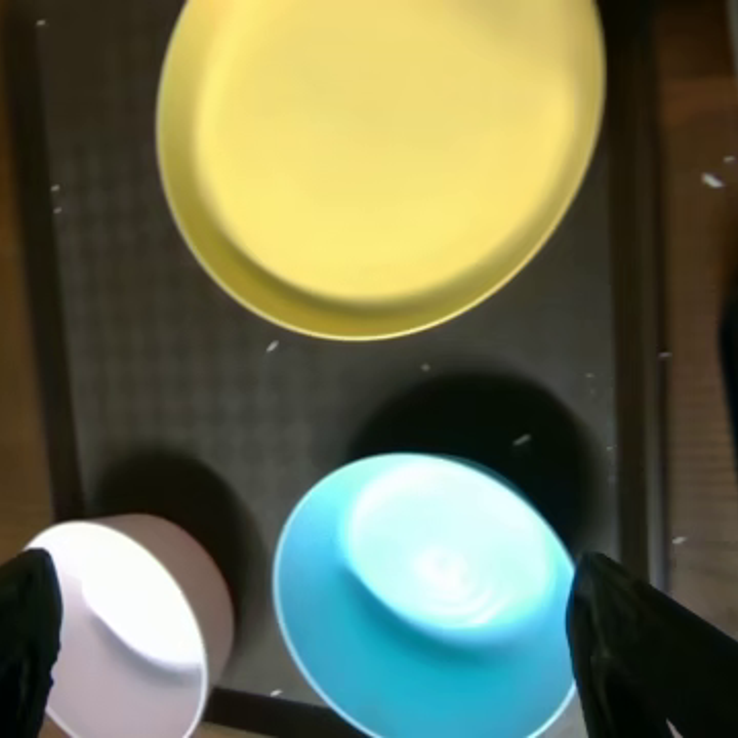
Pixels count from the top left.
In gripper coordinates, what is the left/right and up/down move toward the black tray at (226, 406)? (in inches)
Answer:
1.6 inches left, then 3.2 inches down.
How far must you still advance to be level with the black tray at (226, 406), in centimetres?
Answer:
21.6 centimetres.
